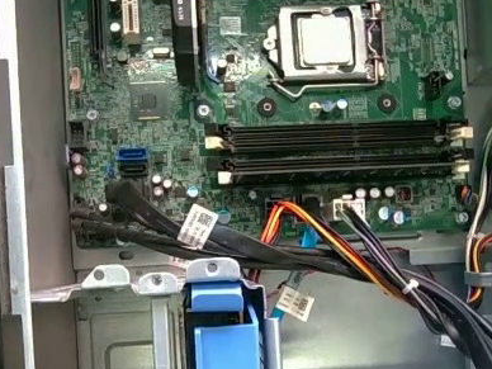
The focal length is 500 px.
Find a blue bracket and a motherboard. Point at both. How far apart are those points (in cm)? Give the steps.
Blue bracket: pixel (226, 350), depth ≈ 16.2 cm
Motherboard: pixel (244, 80), depth ≈ 30.5 cm
Difference across the image ≈ 13.8 cm
Depth difference = 30.5 - 16.2 = 14.3 cm
Straight-line distance = √(difference across the image² + depth difference²) = √(13.8² + 14.3²) = 19.9 cm
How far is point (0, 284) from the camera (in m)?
0.145
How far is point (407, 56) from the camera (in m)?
0.312
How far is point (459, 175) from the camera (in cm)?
31.3
